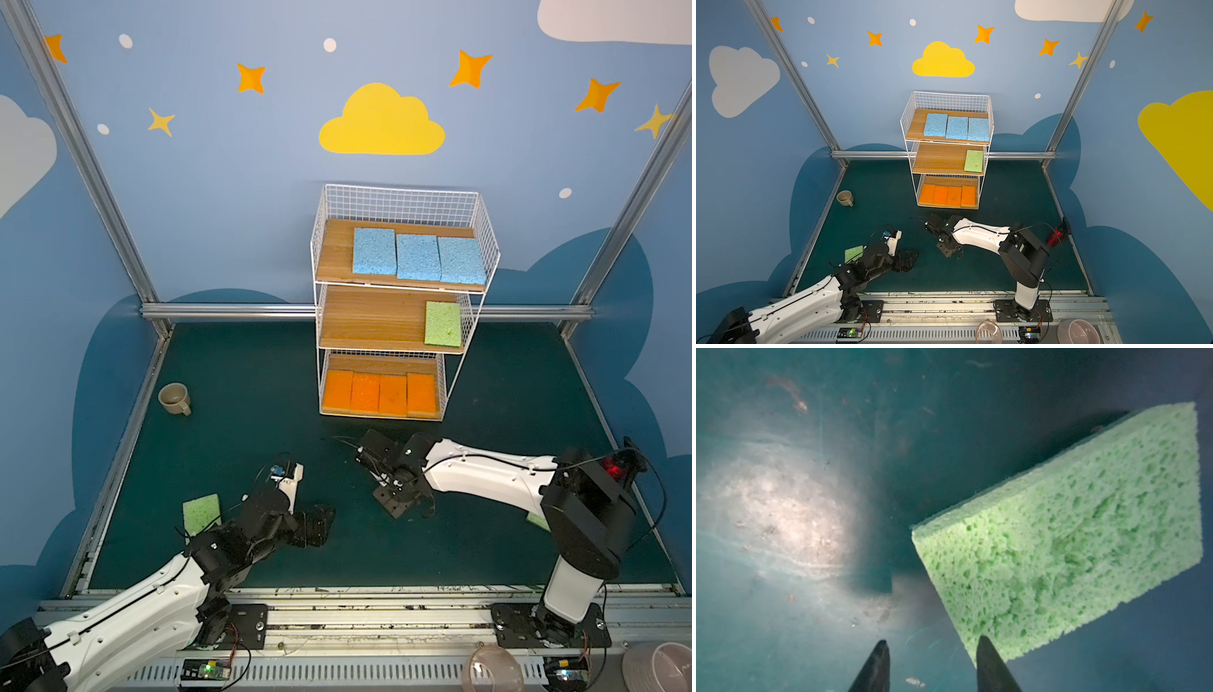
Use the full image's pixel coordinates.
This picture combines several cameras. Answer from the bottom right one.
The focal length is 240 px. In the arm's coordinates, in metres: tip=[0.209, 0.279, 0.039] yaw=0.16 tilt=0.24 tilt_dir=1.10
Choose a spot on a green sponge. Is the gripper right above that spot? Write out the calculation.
Green sponge: pixel (1067, 539)
Going straight down, the gripper lands at: (917, 603)
Error right in the image ≈ 0.056 m
Error up in the image ≈ 0.039 m
Image right, in the arm's axes = (cos(yaw), sin(yaw)) = (cos(0.16), sin(0.16)) = (0.987, 0.159)
Image up, in the arm's axes = (-sin(yaw), cos(yaw)) = (-0.159, 0.987)
Move = error right × image right + error up × image up = 0.056 × (0.987, 0.159) + 0.039 × (-0.159, 0.987) = (0.049, 0.047) m
Target = tip + move = (0.209, 0.279) + (0.049, 0.047) = (0.258, 0.326) m
Distance to move = √(0.049² + 0.047²) = 0.068 m
Lined up (within 0.02 m)? 0.068 ≥ 0.02, so no
